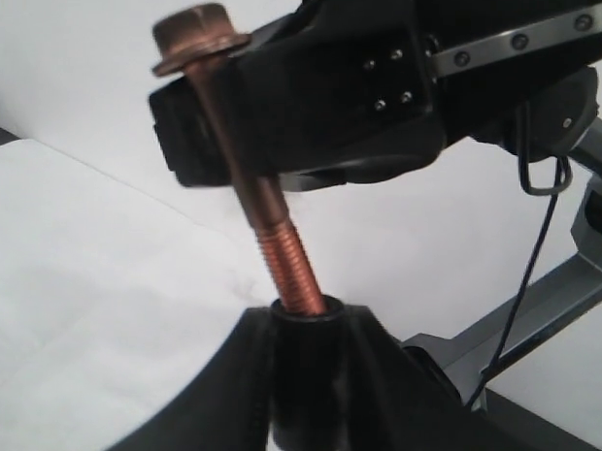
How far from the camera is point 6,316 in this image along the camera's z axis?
19.98 inches

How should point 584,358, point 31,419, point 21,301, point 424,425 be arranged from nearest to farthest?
point 424,425 < point 31,419 < point 21,301 < point 584,358

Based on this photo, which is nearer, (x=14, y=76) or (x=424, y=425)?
(x=424, y=425)

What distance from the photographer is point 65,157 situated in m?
0.84

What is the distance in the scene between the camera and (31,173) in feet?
2.48

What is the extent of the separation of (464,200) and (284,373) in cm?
68.3

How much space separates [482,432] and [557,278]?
484 millimetres

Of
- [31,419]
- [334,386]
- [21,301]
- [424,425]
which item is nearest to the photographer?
[424,425]

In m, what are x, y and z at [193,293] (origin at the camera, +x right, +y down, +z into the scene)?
(-0.149, 0.095, 0.673)

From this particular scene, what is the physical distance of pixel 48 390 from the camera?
0.46 metres

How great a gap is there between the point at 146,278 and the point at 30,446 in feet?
0.90

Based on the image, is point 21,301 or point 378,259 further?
point 378,259

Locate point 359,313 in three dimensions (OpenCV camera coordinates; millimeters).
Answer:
(14, 20, 111)

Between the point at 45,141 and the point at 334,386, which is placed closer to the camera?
the point at 334,386

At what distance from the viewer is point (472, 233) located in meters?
0.75

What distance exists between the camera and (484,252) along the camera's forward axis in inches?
29.91

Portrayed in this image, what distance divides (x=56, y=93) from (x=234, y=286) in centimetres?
44.3

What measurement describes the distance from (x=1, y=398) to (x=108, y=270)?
8.95 inches

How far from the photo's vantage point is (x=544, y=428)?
0.72 meters

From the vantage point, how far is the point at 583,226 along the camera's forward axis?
1.647ft

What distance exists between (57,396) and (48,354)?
0.172ft

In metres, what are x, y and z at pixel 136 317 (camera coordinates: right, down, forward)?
(-0.199, 0.111, 0.587)

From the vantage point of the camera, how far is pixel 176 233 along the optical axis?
78.8 centimetres
